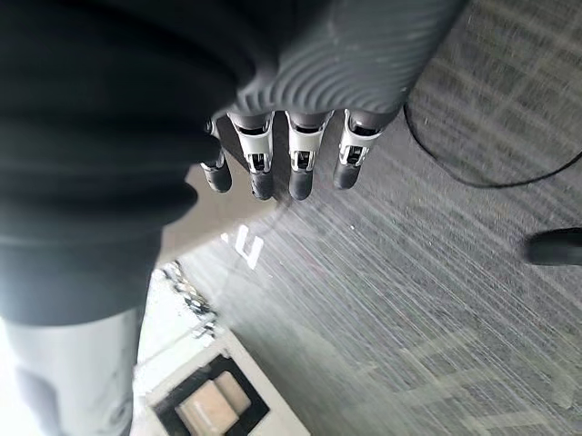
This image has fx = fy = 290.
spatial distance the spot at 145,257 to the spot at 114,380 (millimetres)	31
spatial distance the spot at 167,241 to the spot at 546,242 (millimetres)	939
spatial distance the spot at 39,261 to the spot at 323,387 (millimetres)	1694
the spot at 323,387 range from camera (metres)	1.511
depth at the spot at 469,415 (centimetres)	89.5
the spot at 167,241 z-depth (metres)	0.905
